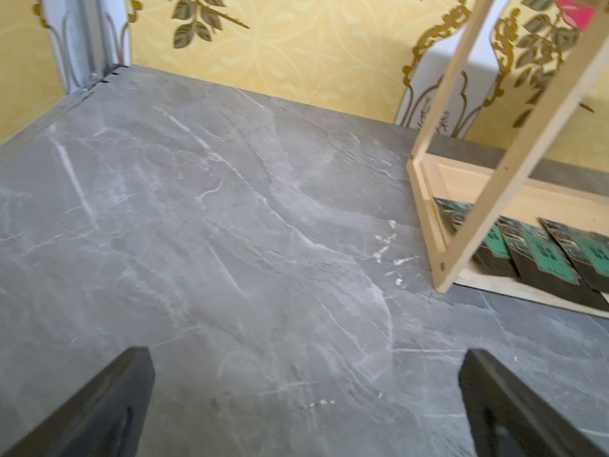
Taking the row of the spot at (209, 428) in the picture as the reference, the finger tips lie above it.
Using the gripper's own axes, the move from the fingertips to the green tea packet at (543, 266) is 21.1 cm to the right, 10.1 cm down and 15.9 cm forward.
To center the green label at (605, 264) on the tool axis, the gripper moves 28.7 cm to the right and 11.5 cm down.
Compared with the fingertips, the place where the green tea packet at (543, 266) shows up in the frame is higher.
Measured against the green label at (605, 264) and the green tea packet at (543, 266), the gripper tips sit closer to the green tea packet.
